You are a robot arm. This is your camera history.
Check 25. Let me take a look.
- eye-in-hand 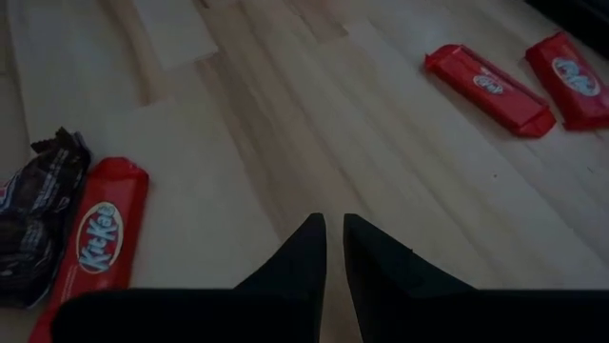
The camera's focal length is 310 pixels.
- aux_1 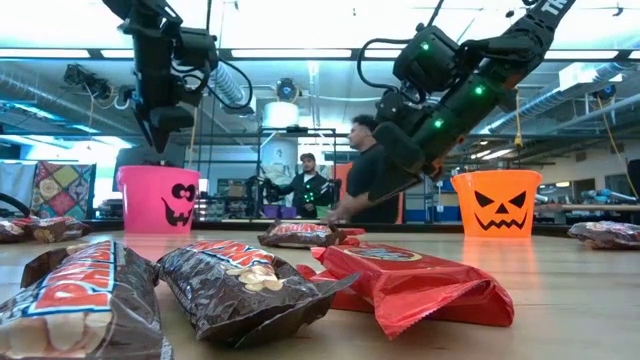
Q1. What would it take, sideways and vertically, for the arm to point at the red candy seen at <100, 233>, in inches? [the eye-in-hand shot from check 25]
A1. 4.6 left, 1.1 down

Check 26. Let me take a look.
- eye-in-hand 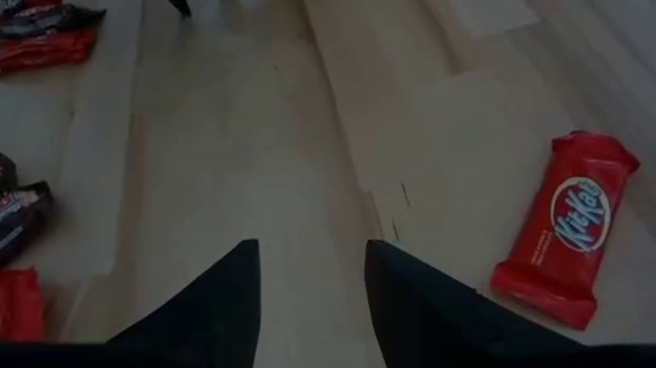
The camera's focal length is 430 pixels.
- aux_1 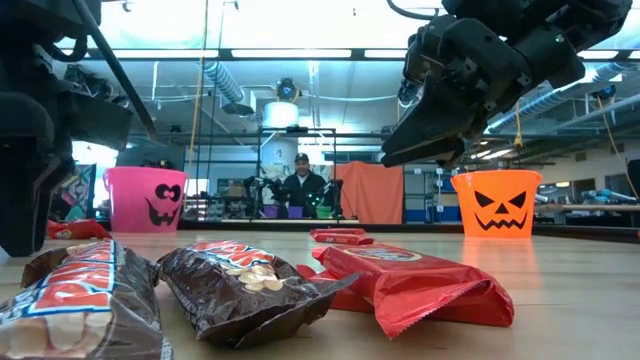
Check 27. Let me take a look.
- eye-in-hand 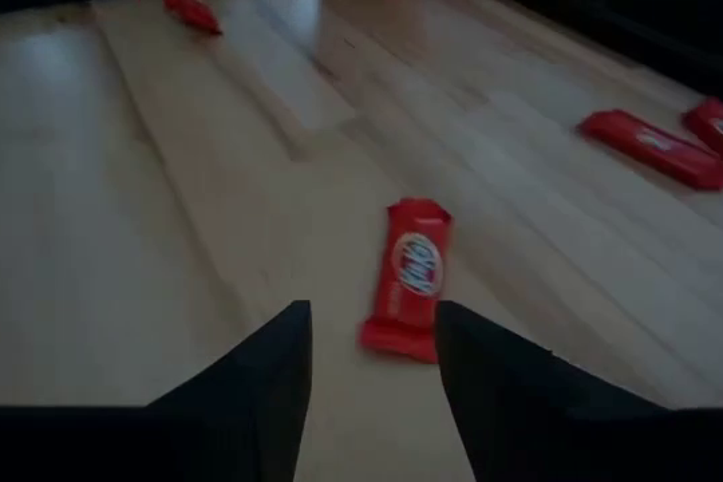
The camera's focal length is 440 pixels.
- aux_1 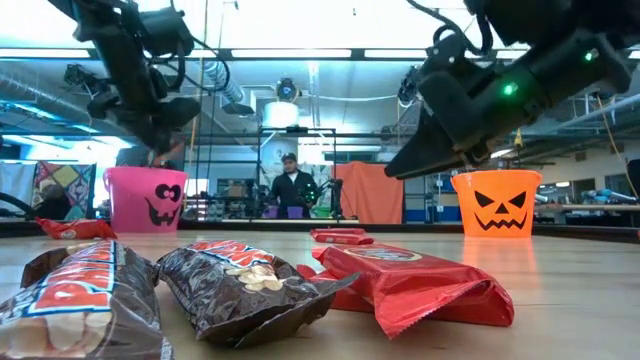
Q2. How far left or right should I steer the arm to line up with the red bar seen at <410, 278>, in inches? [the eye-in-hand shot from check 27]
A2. 0.9 right

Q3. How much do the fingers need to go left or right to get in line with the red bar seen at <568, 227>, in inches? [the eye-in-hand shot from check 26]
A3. 4.4 right

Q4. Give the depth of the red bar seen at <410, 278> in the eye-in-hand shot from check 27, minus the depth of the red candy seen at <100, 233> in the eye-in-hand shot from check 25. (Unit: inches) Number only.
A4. 1.8

